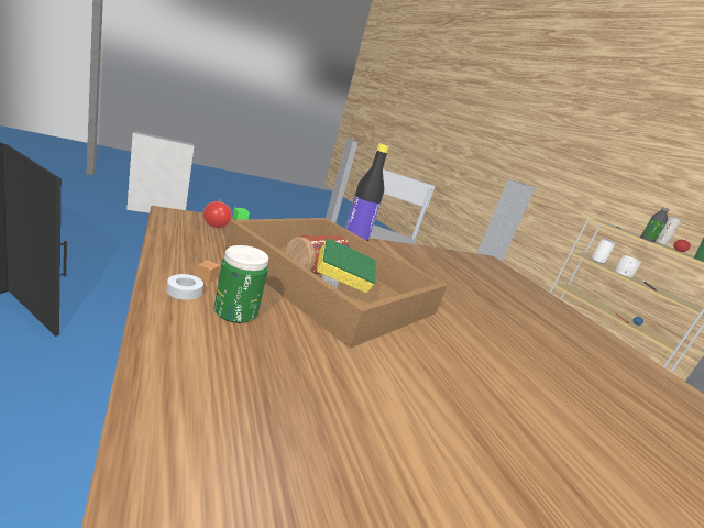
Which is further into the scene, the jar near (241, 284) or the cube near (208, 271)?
The cube
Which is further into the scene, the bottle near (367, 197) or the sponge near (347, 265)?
The bottle
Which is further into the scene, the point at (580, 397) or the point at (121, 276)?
The point at (121, 276)
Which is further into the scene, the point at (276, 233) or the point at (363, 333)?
The point at (276, 233)
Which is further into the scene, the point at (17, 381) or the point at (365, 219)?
The point at (17, 381)
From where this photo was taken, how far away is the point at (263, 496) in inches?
15.7 inches
